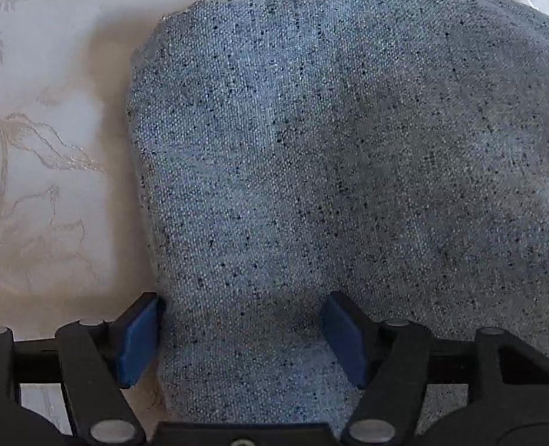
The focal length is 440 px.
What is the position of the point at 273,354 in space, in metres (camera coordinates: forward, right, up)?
(0.136, 0.000, -0.042)

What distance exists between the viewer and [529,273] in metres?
0.135

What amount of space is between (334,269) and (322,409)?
0.046m

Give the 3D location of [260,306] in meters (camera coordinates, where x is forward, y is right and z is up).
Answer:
(0.137, -0.004, -0.026)

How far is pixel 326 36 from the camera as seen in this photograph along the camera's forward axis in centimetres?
15.4

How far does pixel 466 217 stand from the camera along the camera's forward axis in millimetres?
140

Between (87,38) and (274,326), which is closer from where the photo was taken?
(274,326)

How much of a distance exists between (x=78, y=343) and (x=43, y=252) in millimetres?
68

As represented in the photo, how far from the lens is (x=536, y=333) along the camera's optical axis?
132 mm

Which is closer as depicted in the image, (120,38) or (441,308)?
(441,308)

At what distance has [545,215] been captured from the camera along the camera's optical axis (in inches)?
5.45

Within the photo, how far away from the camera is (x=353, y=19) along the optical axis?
156 mm

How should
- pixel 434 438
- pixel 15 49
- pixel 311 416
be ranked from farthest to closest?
pixel 15 49
pixel 311 416
pixel 434 438

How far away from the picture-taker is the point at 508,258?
137mm

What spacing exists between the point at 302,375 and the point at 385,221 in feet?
0.187

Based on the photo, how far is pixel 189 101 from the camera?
0.148 metres

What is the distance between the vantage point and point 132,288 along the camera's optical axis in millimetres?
141

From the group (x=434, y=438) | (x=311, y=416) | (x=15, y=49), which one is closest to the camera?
(x=434, y=438)

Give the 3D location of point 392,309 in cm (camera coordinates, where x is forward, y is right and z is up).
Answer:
(13.8, 3.9, -2.8)

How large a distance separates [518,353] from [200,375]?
0.305 ft

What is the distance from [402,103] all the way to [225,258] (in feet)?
0.270

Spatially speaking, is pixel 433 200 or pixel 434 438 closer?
pixel 434 438

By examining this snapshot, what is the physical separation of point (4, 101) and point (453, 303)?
0.193 metres
